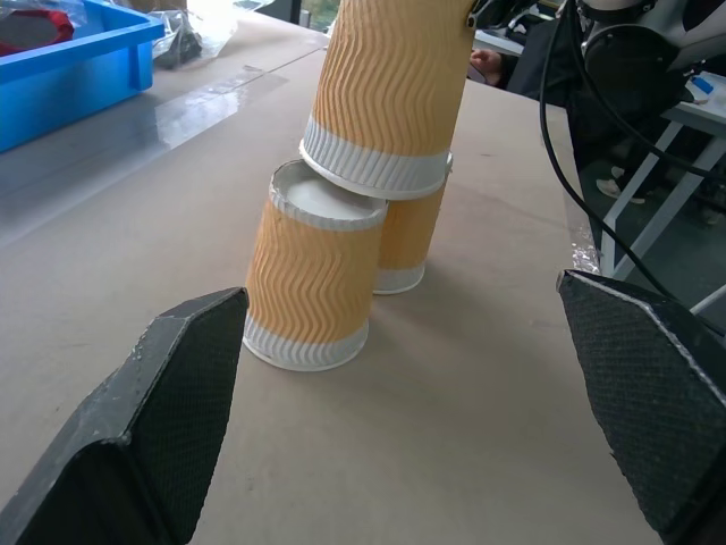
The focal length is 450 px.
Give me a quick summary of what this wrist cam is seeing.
Upside-down paper cups are being stacked on a table, with one over two others, between the dark jaws of a gripper.
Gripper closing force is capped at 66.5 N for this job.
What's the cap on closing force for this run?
The closing force is capped at 66.5 N.
Estimate the distance that separates the point at (364, 194) and the spot at pixel (585, 256). [millimeters]
254
Between the spot at pixel (152, 100) and the spot at pixel (332, 298), which is nearer the lens?
spot at pixel (332, 298)
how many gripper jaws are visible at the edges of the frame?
Two
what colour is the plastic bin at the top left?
Blue
